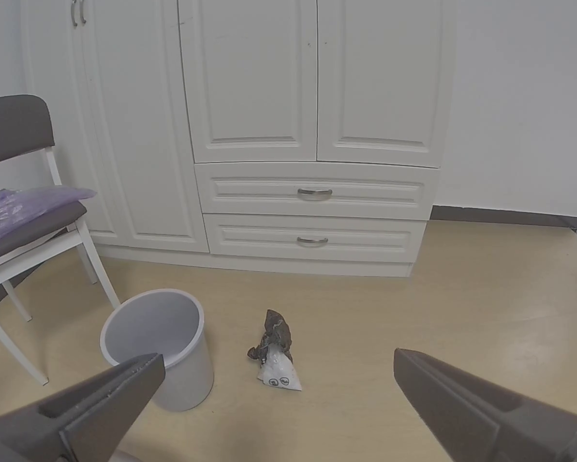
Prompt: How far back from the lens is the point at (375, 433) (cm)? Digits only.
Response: 46.2

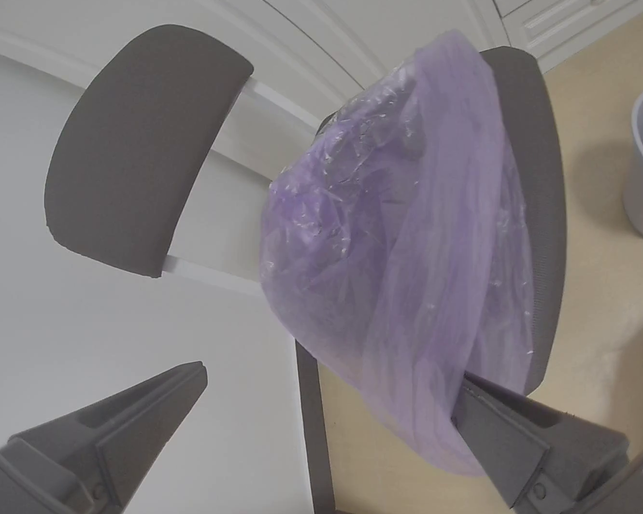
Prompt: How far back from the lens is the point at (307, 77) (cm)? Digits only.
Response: 50.8

